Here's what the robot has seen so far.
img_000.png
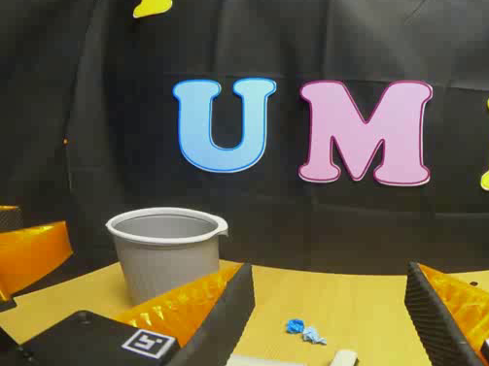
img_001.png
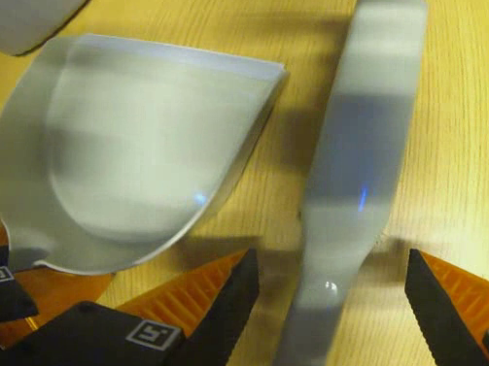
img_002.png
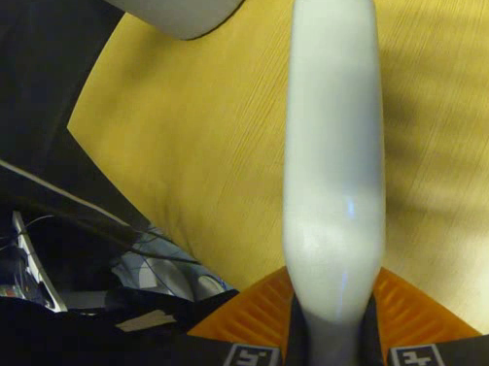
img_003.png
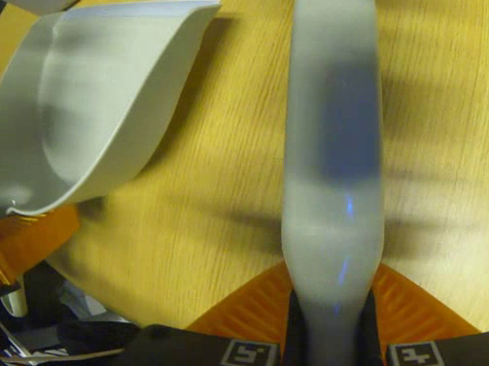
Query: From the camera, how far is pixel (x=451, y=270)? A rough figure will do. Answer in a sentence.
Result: The z-distance from the camera to pixel (x=451, y=270) is 14 cm.
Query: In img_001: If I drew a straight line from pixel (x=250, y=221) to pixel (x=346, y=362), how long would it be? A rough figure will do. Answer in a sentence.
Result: Pixel (x=250, y=221) and pixel (x=346, y=362) sit about 12 cm from each other.
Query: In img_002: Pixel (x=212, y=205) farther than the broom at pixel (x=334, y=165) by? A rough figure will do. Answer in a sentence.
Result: Behind the broom at pixel (x=334, y=165), at a greater camera distance, sits pixel (x=212, y=205), by 27 cm.
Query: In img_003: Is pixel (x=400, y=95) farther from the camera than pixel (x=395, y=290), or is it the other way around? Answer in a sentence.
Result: For pixel (x=400, y=95) versus pixel (x=395, y=290), the deeper object is pixel (x=400, y=95).
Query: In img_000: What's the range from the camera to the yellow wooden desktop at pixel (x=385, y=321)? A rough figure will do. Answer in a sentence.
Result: The z-distance from the camera to the yellow wooden desktop at pixel (x=385, y=321) is 57 cm.
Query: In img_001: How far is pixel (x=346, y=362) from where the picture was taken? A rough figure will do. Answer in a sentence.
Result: The distance between the lens and pixel (x=346, y=362) is 16 cm.
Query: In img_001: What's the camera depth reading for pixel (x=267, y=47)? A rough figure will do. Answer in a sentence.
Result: The range from the camera to pixel (x=267, y=47) is 18 cm.
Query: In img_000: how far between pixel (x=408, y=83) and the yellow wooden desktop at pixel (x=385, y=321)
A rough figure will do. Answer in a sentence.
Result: The distance from pixel (x=408, y=83) to the yellow wooden desktop at pixel (x=385, y=321) is 66 cm.
